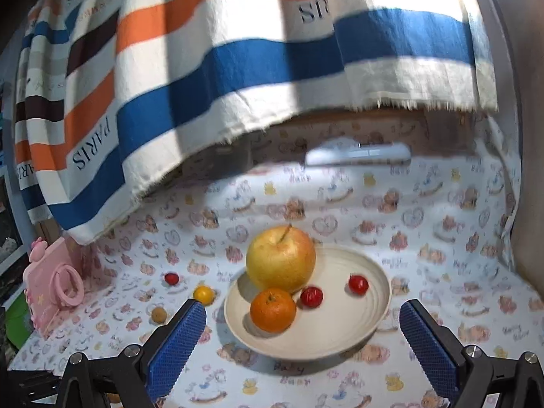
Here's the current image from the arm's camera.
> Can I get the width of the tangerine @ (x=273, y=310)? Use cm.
4.9 cm.
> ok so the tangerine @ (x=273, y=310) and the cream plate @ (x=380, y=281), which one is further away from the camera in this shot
The cream plate.
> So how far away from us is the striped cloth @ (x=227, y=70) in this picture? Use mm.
196 mm.
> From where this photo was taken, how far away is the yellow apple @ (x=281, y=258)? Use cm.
25.7 cm.
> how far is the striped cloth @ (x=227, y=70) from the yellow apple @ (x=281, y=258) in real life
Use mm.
216 mm.
